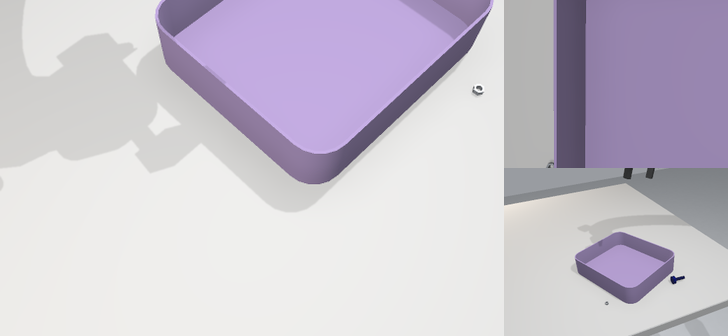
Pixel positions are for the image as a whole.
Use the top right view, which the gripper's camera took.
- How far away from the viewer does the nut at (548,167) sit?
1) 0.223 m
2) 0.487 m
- 2)
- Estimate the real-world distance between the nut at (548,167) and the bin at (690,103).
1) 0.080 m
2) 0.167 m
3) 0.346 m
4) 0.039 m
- 2)
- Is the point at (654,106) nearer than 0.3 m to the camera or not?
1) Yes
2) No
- 2)
